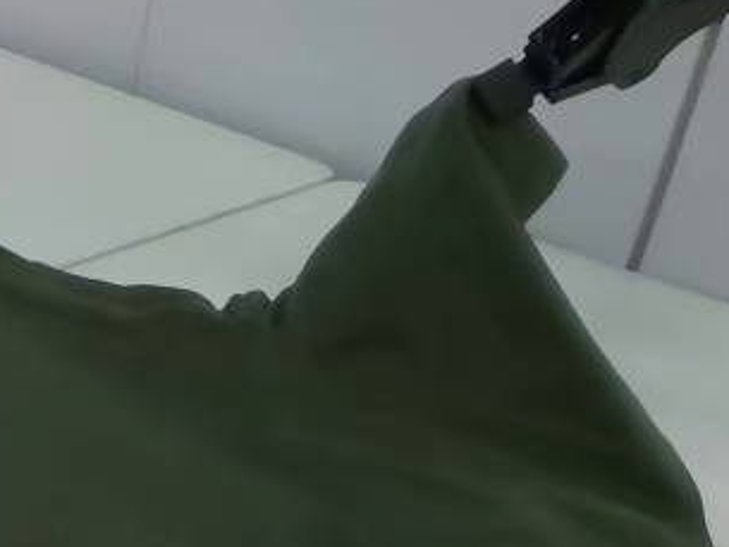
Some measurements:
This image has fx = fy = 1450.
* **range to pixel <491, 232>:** 58 centimeters
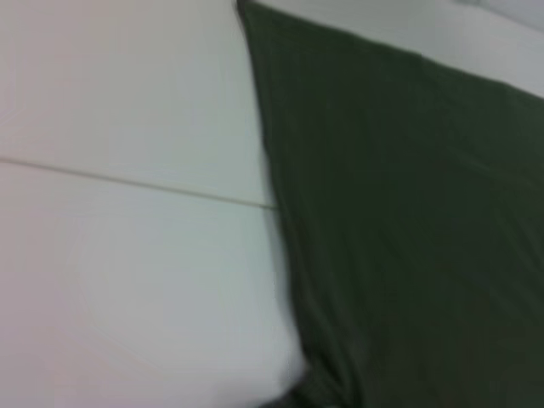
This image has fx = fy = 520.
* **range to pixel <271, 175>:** 38 centimeters
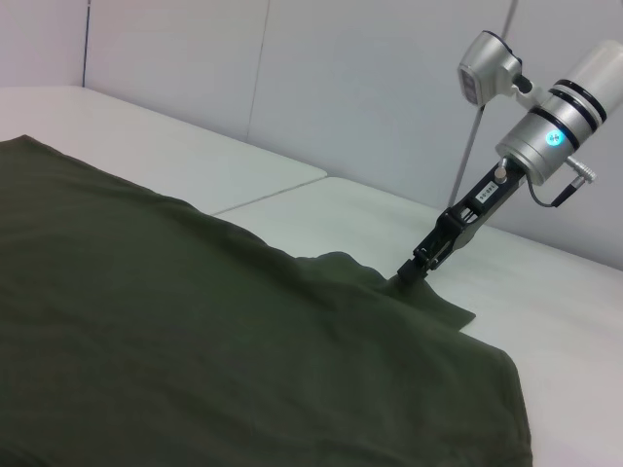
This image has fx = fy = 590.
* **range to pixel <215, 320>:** 46 centimeters
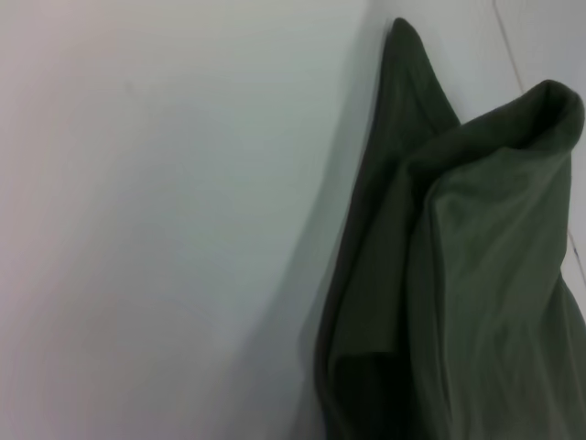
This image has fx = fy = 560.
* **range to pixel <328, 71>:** 22 centimeters
